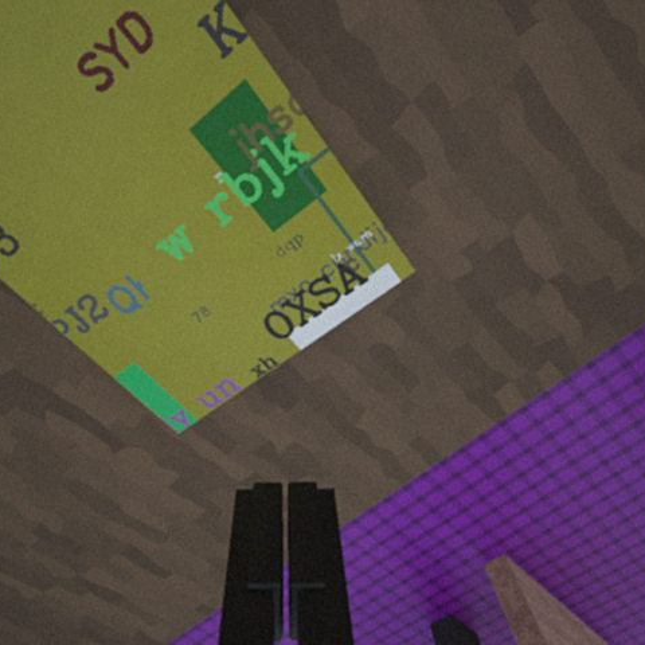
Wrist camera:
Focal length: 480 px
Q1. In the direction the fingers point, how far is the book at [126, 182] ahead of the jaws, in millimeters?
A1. about 113 mm

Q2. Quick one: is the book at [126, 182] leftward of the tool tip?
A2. yes

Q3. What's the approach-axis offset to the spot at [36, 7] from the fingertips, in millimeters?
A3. about 112 mm

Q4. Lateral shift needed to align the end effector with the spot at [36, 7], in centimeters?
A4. 8.1 cm left

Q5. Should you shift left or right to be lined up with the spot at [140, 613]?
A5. left

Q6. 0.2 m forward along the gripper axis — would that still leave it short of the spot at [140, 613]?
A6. no

